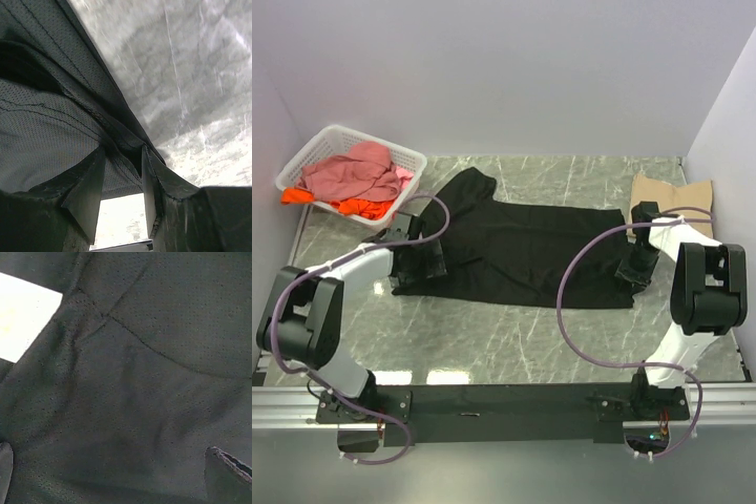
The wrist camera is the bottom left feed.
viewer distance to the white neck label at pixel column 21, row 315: 5.2 inches
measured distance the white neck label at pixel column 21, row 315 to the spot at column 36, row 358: 0.7 inches
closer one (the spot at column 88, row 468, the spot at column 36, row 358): the spot at column 36, row 358
